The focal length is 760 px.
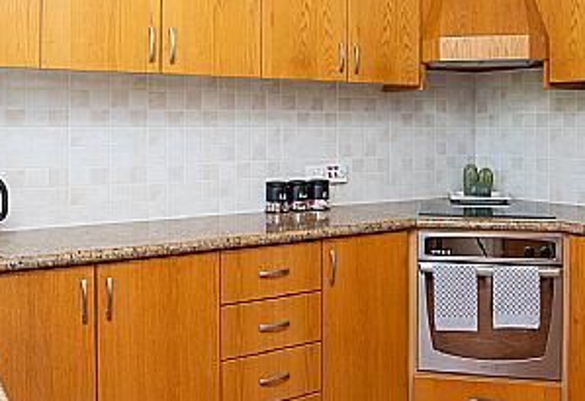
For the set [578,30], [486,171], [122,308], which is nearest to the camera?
[122,308]

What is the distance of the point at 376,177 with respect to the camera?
3802mm

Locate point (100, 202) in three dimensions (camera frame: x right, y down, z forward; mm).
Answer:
(-762, 3, 3036)

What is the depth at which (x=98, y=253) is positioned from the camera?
2416mm

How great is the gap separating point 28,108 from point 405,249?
159 cm

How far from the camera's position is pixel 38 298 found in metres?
2.34

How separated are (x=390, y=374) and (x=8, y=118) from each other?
1812 millimetres

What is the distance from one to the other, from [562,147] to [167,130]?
191cm

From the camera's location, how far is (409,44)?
338 cm

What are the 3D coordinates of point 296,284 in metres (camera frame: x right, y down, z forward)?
(0.02, 0.31, 2.87)

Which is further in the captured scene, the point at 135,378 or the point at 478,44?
the point at 478,44

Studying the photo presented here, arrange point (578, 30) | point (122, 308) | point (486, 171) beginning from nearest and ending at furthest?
1. point (122, 308)
2. point (578, 30)
3. point (486, 171)

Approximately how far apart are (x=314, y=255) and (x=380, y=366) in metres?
0.59

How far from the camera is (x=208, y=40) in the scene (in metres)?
2.84

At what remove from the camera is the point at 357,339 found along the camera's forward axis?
306 cm

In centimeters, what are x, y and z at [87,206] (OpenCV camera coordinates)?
(-81, 2, 301)

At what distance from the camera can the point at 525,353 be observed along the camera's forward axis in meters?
3.11

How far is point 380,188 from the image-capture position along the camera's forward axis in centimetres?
382

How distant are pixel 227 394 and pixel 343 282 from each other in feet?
2.01

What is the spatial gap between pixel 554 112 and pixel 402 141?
0.76 meters

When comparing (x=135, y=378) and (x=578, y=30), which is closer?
(x=135, y=378)

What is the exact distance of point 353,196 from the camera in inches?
147

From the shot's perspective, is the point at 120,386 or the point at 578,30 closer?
the point at 120,386
